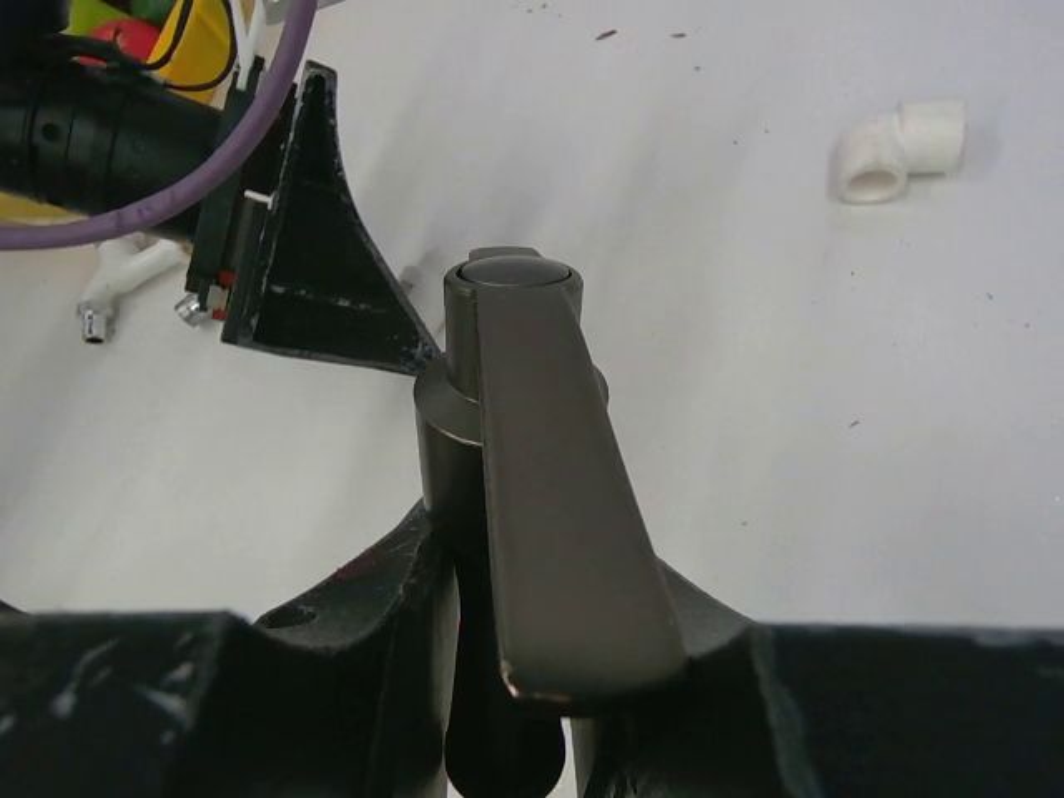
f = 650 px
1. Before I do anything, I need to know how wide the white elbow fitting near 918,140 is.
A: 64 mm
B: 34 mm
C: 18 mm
B
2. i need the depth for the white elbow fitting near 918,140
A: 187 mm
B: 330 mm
B
